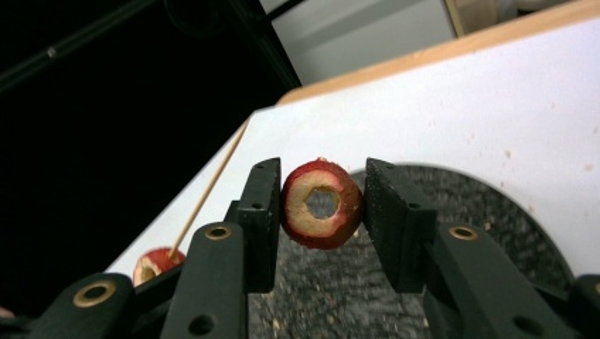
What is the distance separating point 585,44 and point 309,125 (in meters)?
0.288

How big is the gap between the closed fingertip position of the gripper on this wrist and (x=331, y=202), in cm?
13.5

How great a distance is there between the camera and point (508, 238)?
0.145 m

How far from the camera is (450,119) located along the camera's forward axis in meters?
0.266

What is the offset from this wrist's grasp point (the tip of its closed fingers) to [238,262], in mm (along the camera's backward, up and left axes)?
(51, -12, 21)

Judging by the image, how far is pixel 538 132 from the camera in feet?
0.670

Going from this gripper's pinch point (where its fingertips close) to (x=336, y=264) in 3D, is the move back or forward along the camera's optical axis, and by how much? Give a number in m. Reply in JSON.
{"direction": "forward", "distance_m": 0.093}

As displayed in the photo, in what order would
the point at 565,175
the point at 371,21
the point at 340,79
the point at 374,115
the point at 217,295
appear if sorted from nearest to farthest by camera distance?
the point at 217,295, the point at 565,175, the point at 374,115, the point at 340,79, the point at 371,21

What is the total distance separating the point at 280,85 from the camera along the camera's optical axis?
1.568 metres

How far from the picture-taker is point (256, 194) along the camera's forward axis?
84 millimetres

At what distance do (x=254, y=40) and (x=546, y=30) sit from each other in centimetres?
129.8

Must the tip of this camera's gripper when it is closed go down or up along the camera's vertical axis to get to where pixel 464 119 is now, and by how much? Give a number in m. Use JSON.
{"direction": "up", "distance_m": 0.048}

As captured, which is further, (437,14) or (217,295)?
(437,14)

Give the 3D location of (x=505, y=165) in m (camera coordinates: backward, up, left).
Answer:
(-0.199, 0.002, -0.135)

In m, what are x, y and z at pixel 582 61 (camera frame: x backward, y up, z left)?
(-0.229, 0.081, -0.212)

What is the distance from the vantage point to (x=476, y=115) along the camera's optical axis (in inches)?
9.90

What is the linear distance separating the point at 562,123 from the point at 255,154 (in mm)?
362

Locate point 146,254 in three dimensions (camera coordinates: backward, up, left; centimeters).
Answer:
(-17.7, -5.0, 8.8)

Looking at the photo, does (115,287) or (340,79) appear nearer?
(115,287)

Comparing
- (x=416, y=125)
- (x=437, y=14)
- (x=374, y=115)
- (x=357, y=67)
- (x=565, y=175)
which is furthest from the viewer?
(x=357, y=67)

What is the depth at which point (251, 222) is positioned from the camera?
0.075 metres

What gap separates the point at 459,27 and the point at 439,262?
1520 millimetres

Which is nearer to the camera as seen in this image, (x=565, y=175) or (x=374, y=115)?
(x=565, y=175)

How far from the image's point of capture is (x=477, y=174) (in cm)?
20.7

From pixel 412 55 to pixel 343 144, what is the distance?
21.0 centimetres

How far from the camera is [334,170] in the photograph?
10.8 centimetres

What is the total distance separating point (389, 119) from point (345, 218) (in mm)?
246
